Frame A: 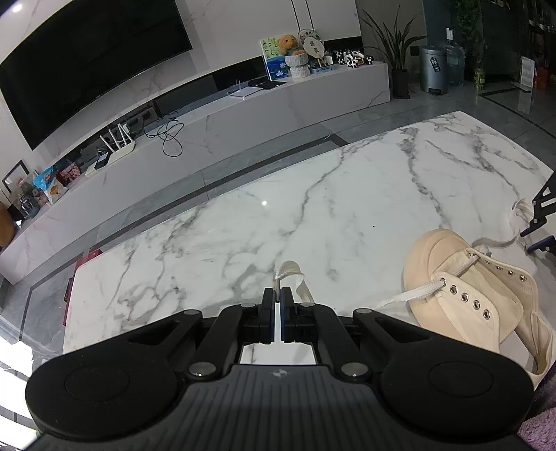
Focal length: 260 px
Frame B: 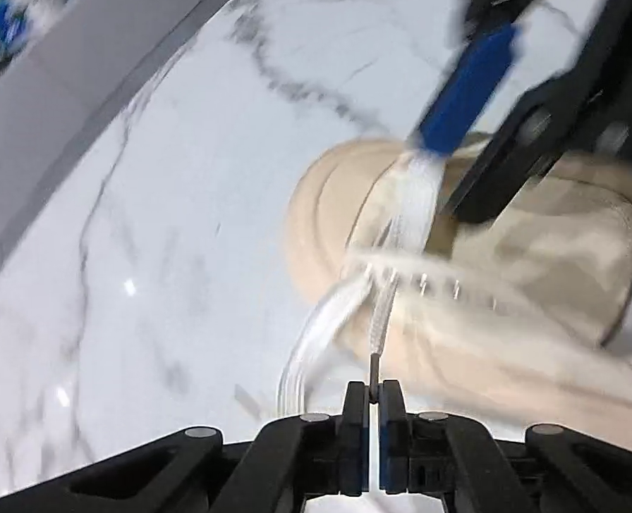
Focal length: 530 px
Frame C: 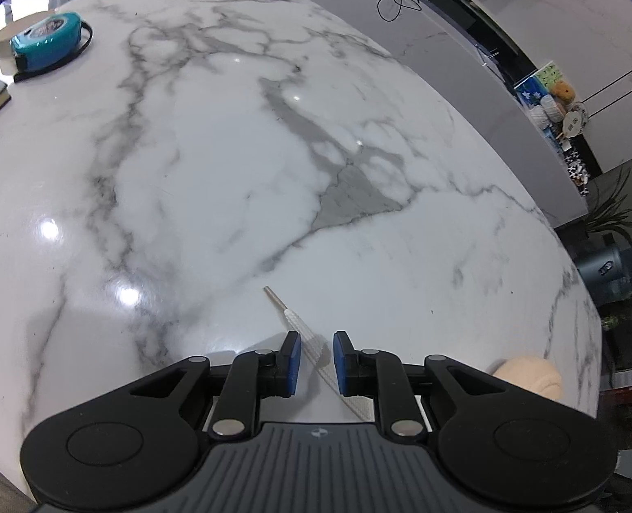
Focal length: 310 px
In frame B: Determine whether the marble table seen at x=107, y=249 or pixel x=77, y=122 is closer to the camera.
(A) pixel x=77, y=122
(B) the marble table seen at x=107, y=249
B
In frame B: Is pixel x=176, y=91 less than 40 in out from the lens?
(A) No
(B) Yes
B
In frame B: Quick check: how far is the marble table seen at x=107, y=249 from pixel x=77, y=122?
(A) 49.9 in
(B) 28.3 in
A
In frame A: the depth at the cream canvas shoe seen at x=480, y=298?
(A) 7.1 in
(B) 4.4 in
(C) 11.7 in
A
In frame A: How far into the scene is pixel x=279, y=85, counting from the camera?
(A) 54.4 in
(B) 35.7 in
A
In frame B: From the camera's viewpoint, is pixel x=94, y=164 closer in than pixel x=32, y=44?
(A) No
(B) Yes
B
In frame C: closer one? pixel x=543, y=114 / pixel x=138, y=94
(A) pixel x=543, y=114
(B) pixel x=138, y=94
B
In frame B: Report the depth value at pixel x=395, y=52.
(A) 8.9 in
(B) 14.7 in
B
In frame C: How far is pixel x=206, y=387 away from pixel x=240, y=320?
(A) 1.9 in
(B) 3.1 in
B
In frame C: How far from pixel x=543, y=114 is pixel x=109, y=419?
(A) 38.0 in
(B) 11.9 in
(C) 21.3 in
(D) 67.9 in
D
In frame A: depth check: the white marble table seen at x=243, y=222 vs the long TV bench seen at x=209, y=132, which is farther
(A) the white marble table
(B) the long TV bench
B
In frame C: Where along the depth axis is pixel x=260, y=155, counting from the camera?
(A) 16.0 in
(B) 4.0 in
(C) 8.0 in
C
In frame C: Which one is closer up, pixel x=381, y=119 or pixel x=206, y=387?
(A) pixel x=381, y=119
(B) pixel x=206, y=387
B
